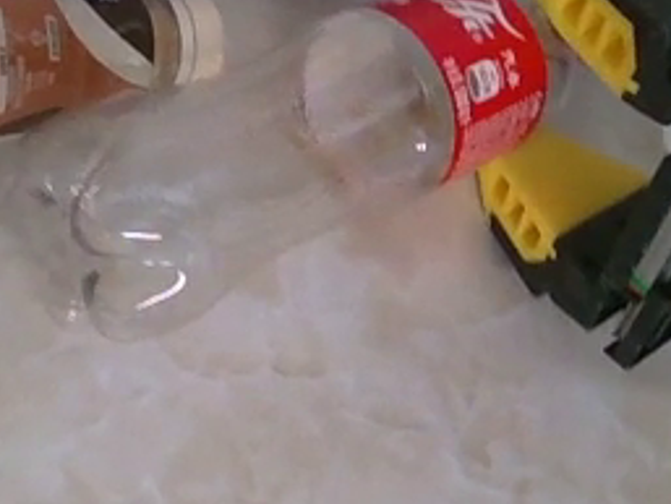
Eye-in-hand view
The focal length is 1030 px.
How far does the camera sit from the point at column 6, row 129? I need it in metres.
The camera is 0.255m from the point at column 6, row 129.
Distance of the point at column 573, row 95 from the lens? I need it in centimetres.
It's about 42.1cm away.
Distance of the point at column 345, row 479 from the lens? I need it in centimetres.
Somewhere near 31.6cm.
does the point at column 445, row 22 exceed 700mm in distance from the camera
No
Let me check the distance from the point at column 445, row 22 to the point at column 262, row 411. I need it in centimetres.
Straight line: 12.7cm.
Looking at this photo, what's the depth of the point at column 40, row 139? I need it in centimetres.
29.2cm from the camera.
